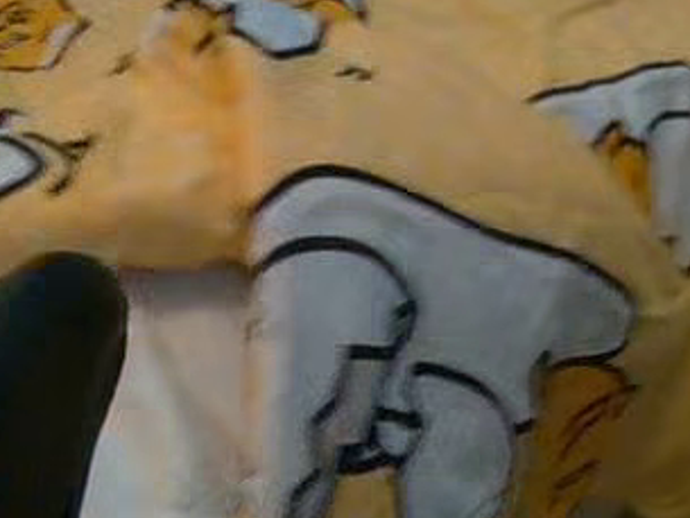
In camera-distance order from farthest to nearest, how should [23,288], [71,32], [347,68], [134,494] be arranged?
1. [71,32]
2. [347,68]
3. [134,494]
4. [23,288]

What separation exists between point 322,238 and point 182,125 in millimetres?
85

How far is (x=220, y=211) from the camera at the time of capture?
15.29 inches

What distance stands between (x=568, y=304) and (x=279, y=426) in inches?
7.36

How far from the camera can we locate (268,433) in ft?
1.207

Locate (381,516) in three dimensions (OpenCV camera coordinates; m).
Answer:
(0.015, 0.110, 0.399)

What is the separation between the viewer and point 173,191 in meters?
0.386

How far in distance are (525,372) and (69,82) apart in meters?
0.312

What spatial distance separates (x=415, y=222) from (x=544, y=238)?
0.282 ft

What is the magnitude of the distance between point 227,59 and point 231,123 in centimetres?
3.9

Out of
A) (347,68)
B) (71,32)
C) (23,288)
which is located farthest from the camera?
(71,32)

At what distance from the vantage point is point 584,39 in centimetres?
68.8

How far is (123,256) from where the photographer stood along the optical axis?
39.0cm

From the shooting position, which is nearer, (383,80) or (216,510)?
(216,510)

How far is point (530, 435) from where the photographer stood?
49.2 centimetres

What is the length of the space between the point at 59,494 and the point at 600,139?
1.910ft

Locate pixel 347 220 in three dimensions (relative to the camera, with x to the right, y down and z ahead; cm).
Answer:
(0.1, -1.6, 39.4)

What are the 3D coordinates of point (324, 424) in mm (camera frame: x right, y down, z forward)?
(-8, 67, 378)

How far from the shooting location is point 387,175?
41.5 centimetres

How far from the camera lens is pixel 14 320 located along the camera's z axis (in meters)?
0.083

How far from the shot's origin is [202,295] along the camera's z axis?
0.411 metres

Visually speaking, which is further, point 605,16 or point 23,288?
point 605,16

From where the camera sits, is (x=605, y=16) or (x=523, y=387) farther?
(x=605, y=16)
